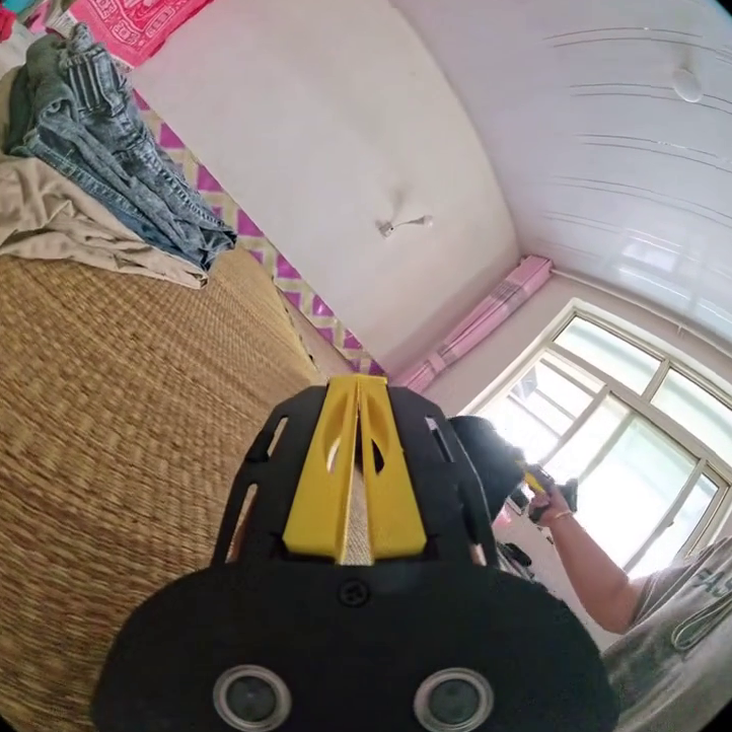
(1) closer one? the spot at (176, 413) / the spot at (361, 264)
Solution: The spot at (176, 413).
(2) closer one? the spot at (500, 252) / the spot at (457, 210)
Solution: The spot at (457, 210).
(3) closer one? the spot at (242, 339) / the spot at (461, 348)
Solution: The spot at (242, 339).
(4) Range to the spot at (590, 336) (metres)?
Solution: Approx. 2.23 m.
